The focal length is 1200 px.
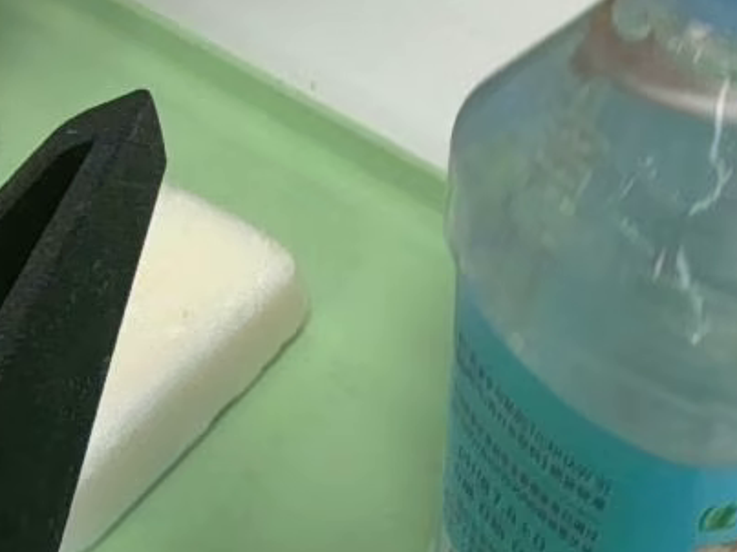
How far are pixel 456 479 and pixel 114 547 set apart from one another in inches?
3.77

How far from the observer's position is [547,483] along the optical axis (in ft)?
0.485

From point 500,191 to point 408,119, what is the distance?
21.8 centimetres

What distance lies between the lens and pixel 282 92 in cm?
33.4

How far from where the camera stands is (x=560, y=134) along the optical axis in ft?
0.421

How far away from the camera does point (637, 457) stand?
5.29 inches

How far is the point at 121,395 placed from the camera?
23.8cm

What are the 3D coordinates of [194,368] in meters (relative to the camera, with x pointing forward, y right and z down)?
(0.248, -0.034, 0.018)

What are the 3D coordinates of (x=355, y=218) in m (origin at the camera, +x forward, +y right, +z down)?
(0.313, -0.002, -0.015)

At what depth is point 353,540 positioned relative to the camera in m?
0.247

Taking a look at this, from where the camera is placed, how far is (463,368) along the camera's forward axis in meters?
0.157

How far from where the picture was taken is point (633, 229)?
0.398 feet

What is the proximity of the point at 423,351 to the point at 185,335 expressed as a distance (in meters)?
0.060

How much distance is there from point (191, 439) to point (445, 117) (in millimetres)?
135

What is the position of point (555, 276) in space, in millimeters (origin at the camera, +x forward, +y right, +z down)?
(128, 21, 0)

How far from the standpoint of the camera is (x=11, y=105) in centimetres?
34.2
